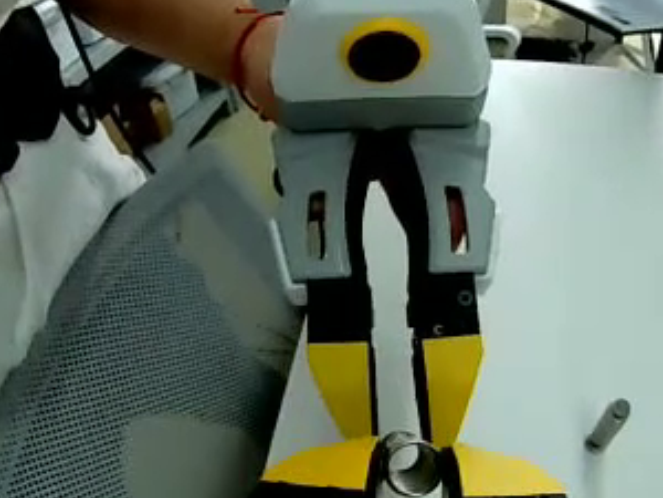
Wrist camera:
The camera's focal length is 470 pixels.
Measured from the camera, the farther of the surface at <527, 206> and the surface at <356, 415> is the surface at <527, 206>.
Measured from the camera, the farther of the surface at <89, 111> and the surface at <398, 1> is the surface at <89, 111>.
Measured from the camera, the farther of the surface at <615, 346> and the surface at <153, 102> is the surface at <153, 102>.
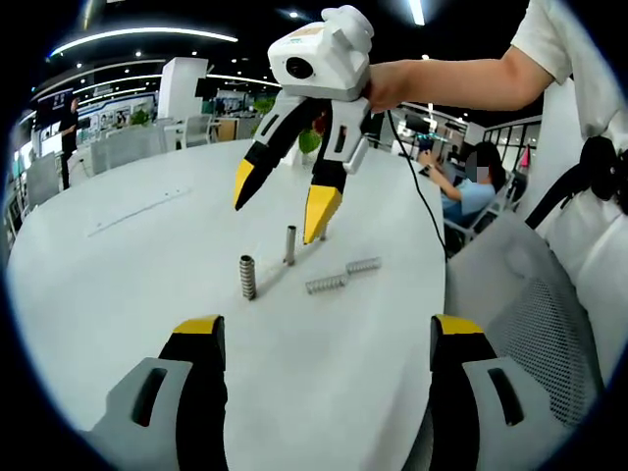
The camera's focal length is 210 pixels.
Measured from the camera, the farther of the surface at <196, 219> and the surface at <196, 79> is the surface at <196, 79>.
Measured from the camera, the farther of the surface at <283, 278> and the surface at <321, 217> is the surface at <283, 278>.
Measured from the camera, the farther of the surface at <178, 224> and the surface at <456, 167> is the surface at <456, 167>.
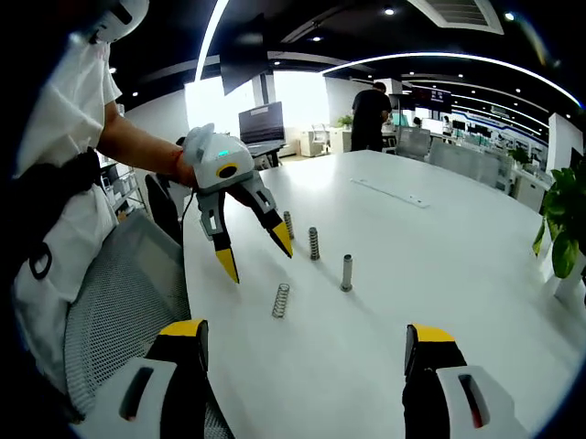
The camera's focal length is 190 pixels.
Measured from the camera, the farther of the surface at <395, 149> and the surface at <247, 288> is the surface at <395, 149>.
Measured from the camera, the farther of the surface at <190, 104> and the surface at <424, 278> is the surface at <190, 104>.
Measured from the camera, the farther of the surface at <144, 218> and the surface at <218, 95> is the surface at <218, 95>.
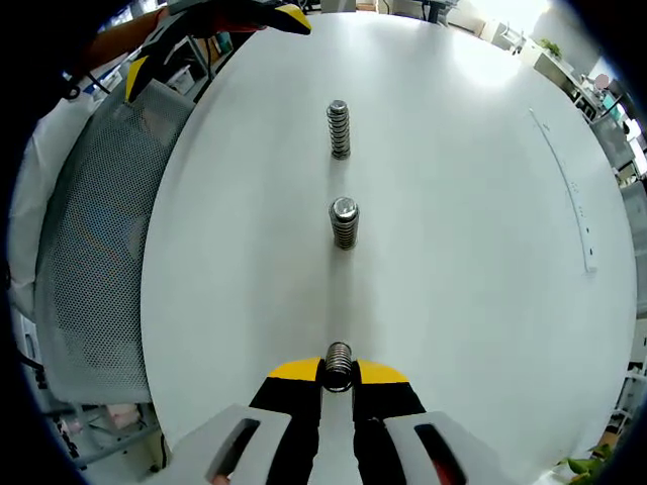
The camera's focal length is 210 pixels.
Measured from the camera, the farther of the surface at <465, 197> and the surface at <390, 78> is the surface at <390, 78>.
Measured from the camera, the farther of the surface at <451, 124> and the surface at <474, 255> is the surface at <451, 124>.
Measured from the camera, the farther of the surface at <173, 205> and the surface at <388, 288> is the surface at <173, 205>.
